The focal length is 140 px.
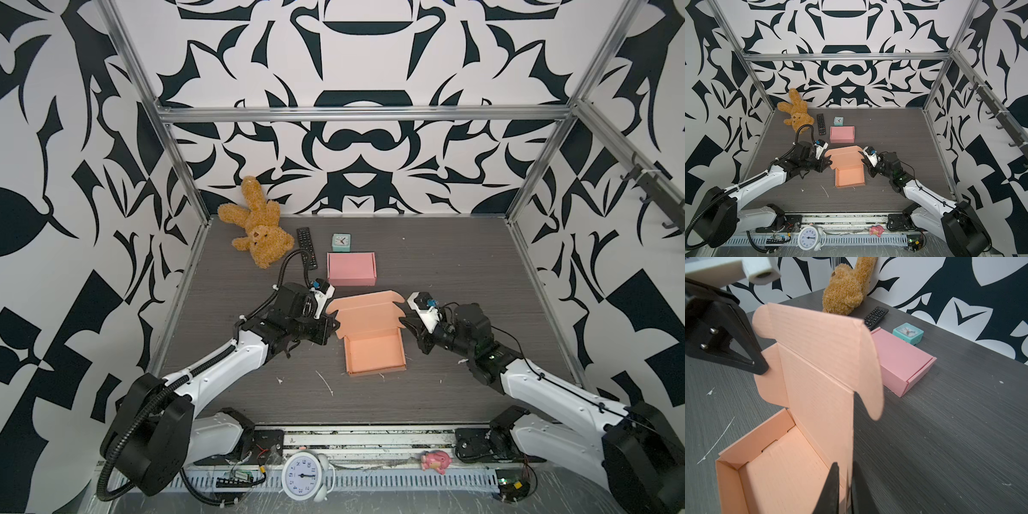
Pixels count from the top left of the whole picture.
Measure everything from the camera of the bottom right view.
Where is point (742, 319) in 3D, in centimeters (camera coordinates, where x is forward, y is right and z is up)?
(16.7, -14.0, 7.6)

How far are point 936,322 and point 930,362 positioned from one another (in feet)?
0.96

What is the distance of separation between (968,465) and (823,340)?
270mm

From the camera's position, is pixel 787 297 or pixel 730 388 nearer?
pixel 730 388

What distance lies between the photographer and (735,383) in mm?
301

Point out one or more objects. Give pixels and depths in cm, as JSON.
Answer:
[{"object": "closed pink box", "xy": [900, 361], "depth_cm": 30.4}]

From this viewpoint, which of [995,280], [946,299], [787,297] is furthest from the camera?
[787,297]

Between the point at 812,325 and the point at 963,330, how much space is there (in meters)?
0.53

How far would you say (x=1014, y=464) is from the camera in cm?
23.4

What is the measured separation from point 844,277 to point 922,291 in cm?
26.6

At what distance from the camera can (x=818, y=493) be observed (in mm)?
191

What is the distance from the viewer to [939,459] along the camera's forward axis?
0.23 meters

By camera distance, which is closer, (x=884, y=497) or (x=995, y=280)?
(x=884, y=497)

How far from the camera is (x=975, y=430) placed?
265 millimetres

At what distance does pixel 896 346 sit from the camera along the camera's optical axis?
33.4cm

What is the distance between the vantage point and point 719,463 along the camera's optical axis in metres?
0.17

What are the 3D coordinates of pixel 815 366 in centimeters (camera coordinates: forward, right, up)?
(11.6, -3.4, 1.4)

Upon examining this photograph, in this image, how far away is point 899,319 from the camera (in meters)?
0.51
